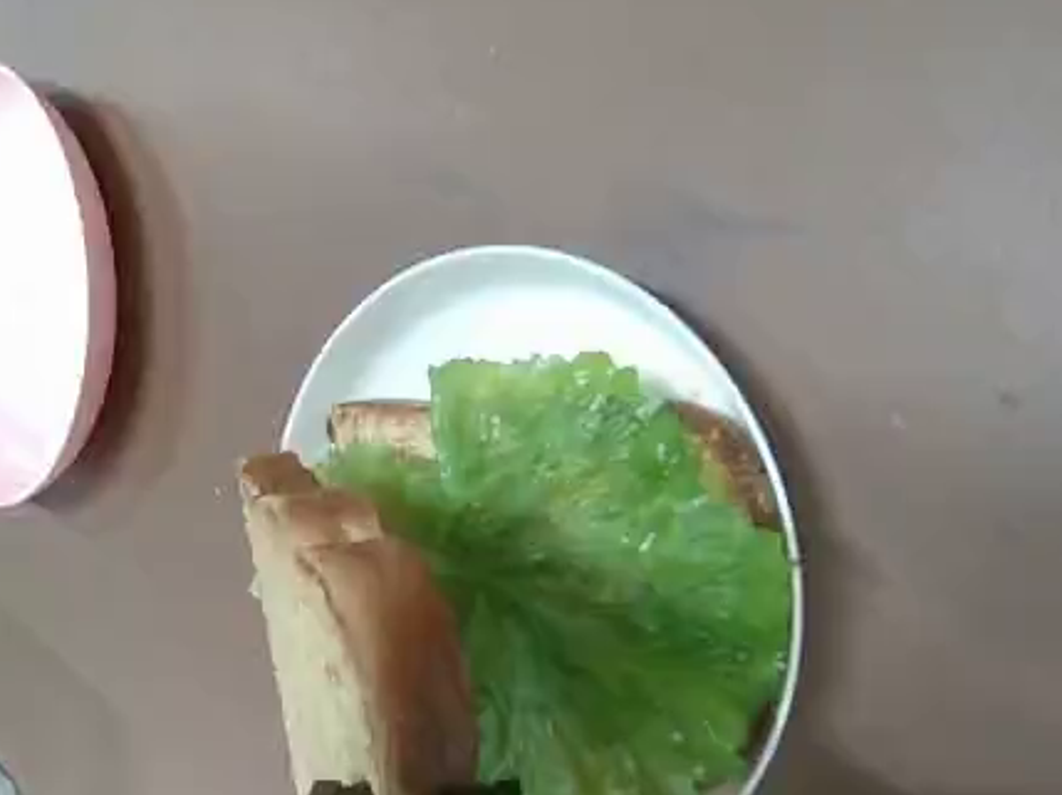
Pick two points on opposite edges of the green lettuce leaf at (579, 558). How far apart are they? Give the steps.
Real span: about 12.0 cm
Edges: (476, 363), (702, 790)
Span in pixels = sqrt((702 - 476)^2 + (790 - 363)^2) = 483 px
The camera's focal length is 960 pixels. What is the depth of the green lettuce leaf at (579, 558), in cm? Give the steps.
Distance from the camera = focal length * real span / span in pixels = 960 * 12.0 / 483 = 23.9 cm
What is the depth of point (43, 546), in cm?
48.2
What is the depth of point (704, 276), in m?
0.244
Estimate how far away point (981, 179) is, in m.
0.202
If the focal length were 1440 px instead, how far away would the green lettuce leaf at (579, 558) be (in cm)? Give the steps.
Distance from the camera = focal length * real span / span in pixels = 1440 * 12.0 / 483 = 35.8 cm
